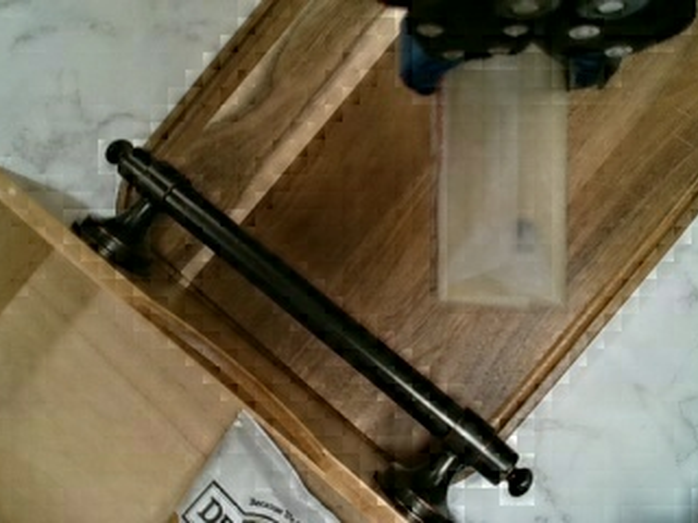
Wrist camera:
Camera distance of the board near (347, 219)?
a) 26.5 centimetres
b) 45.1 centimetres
b) 45.1 centimetres
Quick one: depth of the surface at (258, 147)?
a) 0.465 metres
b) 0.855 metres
a) 0.465 metres
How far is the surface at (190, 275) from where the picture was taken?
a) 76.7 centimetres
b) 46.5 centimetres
b) 46.5 centimetres
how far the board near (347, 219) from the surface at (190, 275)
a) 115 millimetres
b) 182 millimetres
a) 115 millimetres
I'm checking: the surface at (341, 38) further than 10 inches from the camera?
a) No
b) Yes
b) Yes
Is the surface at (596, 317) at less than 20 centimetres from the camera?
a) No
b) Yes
a) No
